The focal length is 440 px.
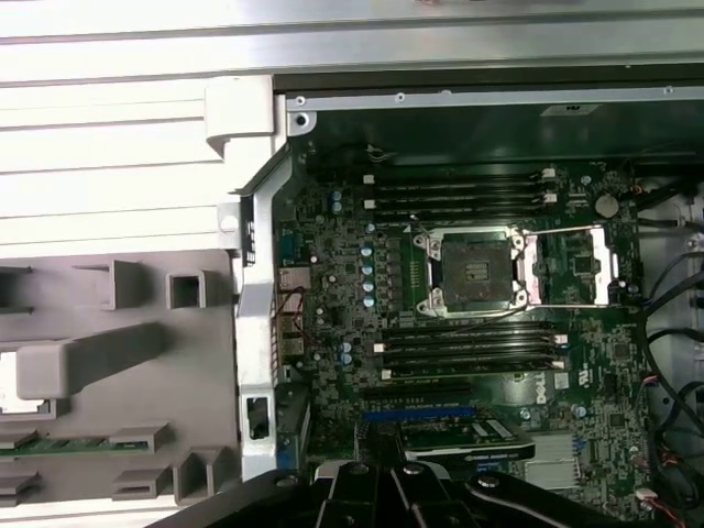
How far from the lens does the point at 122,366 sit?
312 mm

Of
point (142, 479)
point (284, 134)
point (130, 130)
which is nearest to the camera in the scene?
point (284, 134)

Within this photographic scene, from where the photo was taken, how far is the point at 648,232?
0.39 m

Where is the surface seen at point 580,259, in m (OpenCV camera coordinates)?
(0.195, -0.009, 0.369)

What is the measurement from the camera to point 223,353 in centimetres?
37.3

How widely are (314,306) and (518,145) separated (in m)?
0.20

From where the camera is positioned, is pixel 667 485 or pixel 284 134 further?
pixel 667 485

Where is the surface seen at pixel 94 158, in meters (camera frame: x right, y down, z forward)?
(-0.226, -0.098, 0.380)

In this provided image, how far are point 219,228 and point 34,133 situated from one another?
0.28m

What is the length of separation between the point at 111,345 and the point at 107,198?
5.97 inches

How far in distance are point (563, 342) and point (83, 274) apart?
406mm

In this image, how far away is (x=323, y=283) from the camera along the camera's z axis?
36.1 centimetres

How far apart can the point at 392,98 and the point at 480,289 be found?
0.20 m

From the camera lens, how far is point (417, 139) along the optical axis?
0.948 feet

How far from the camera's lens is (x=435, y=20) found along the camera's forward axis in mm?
387

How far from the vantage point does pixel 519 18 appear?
38.7 cm

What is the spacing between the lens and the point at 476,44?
1.266 ft

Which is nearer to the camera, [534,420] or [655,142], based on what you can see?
[655,142]

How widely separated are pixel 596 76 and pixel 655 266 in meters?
0.24

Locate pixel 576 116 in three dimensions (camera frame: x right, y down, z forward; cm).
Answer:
(13.0, -8.9, 24.9)

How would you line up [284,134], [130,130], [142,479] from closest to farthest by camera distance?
[284,134], [142,479], [130,130]

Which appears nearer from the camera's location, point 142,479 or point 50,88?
point 142,479

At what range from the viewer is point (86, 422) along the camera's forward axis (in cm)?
36.8
